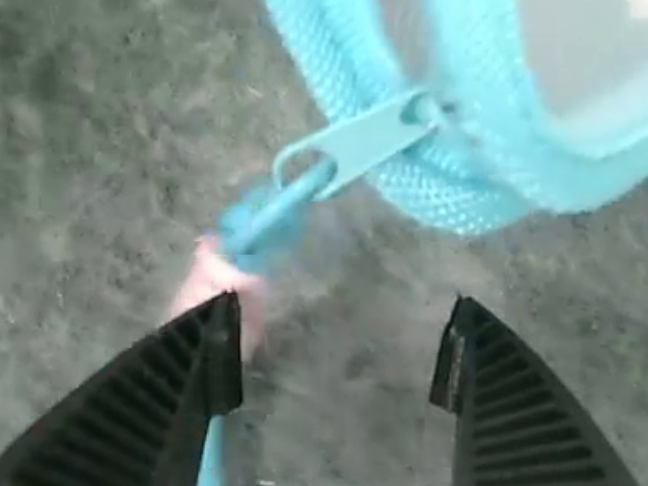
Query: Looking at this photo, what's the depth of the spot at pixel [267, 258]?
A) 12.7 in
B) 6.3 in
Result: B)
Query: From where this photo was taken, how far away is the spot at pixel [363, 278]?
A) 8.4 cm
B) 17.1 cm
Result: B)
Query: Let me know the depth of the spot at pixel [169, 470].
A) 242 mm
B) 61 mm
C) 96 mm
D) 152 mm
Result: C)
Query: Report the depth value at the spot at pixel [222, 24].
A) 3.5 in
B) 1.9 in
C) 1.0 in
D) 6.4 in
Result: D)
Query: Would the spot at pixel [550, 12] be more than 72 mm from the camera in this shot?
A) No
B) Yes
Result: B)
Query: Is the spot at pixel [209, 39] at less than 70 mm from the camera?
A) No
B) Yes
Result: A)
